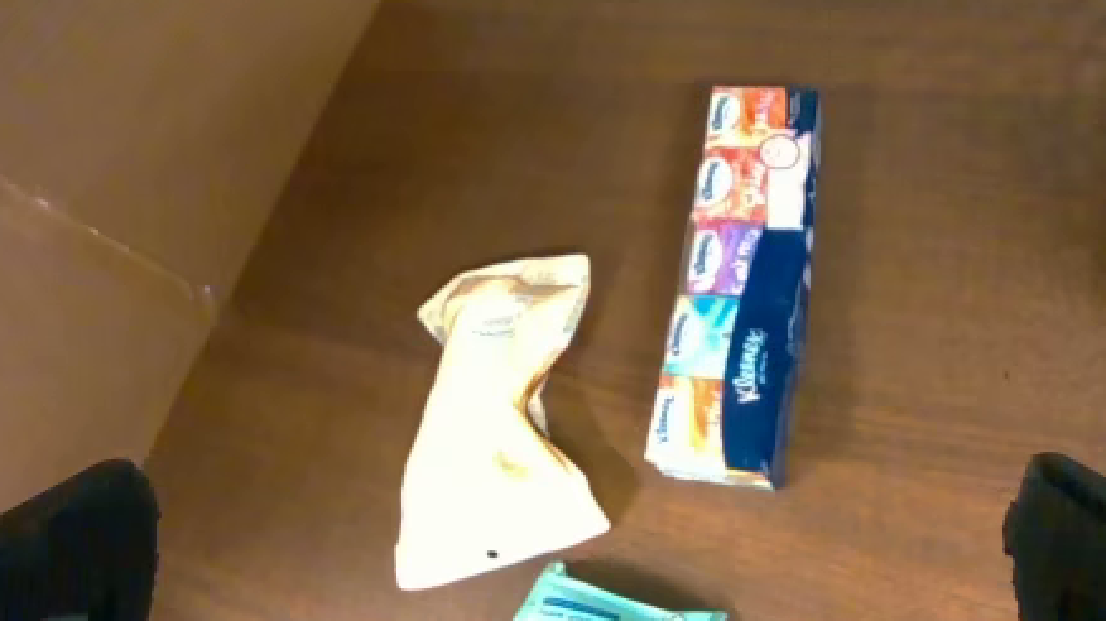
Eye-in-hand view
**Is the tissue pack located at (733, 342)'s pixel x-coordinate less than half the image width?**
No.

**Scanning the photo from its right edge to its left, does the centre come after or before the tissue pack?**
After.

